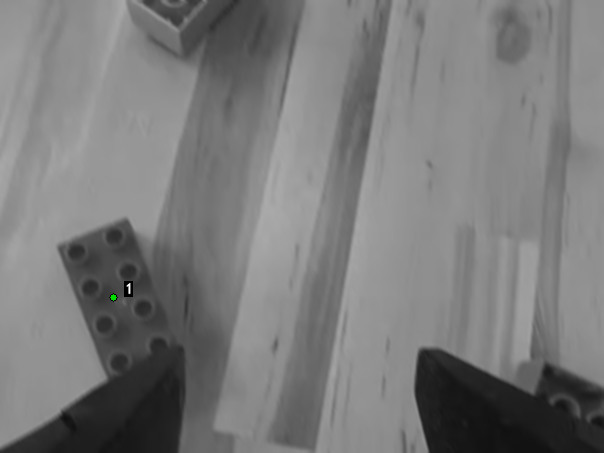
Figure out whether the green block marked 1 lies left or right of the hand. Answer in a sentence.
Pretty sure it's left.
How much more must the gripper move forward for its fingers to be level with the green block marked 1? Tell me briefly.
Around 0.103 m to go.
